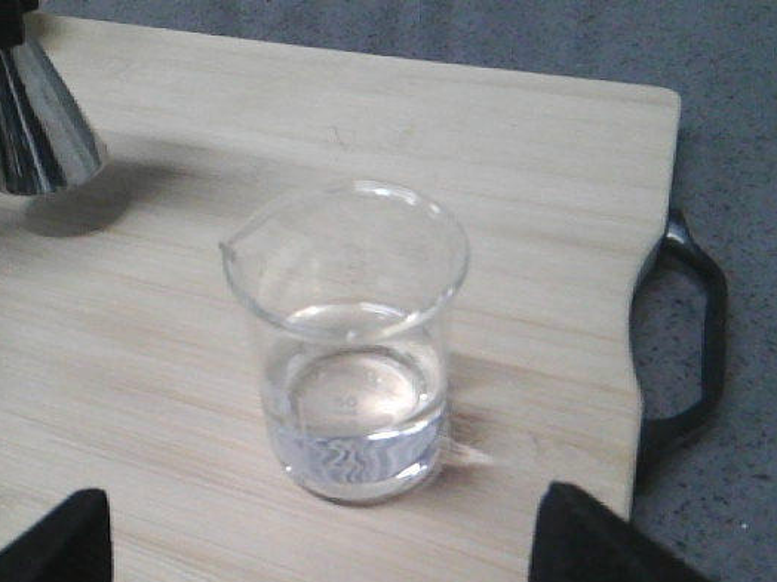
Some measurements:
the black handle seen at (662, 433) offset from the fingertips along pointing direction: 7 cm
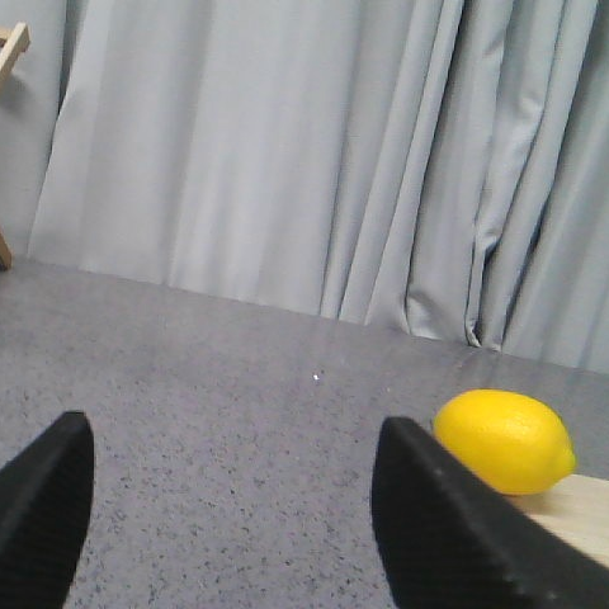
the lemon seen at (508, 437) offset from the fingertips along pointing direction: 24 cm
